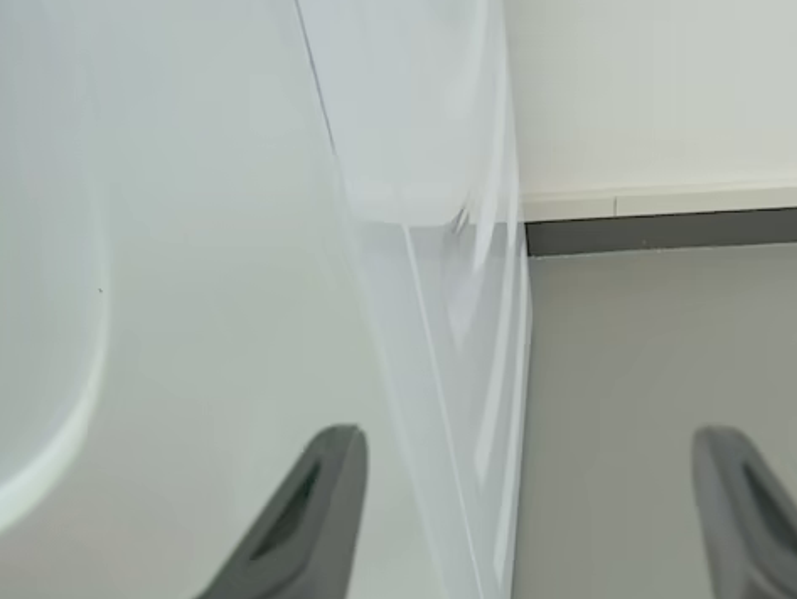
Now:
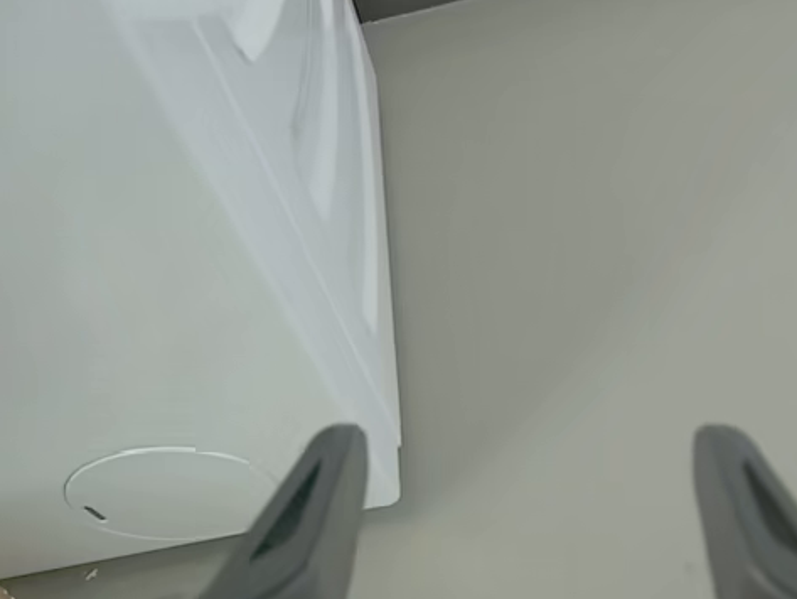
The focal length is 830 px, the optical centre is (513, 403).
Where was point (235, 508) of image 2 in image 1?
out of view
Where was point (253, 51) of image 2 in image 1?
[458, 322]
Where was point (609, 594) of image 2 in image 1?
out of view
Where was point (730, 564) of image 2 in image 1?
on the gripper
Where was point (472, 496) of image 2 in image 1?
out of view
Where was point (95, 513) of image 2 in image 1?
out of view
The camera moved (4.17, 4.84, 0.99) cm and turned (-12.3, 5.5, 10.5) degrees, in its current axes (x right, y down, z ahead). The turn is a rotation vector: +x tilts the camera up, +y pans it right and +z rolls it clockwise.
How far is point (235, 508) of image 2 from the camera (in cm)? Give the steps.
In image 1: out of view, so can't triangulate
Depth ~ 48.6 cm
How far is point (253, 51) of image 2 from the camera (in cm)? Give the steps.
In image 1: (458, 322)
Lens distortion: small
Without the rotation = (458, 322) rotated by (12.3, -5.5, -10.5) degrees = (341, 154)
Disparity in y = 154 - 51 = 103 px
Pixels from centre = 154 - 403 = -249 px
Depth = (focal length * move down - pixels from centre * move ahead) / disparity = (830 * 4.84 - (-249) * 0.99) / 103 = (4017.2 - (-246.51)) / 103 = 4263.71 / 103 = 41.4 cm
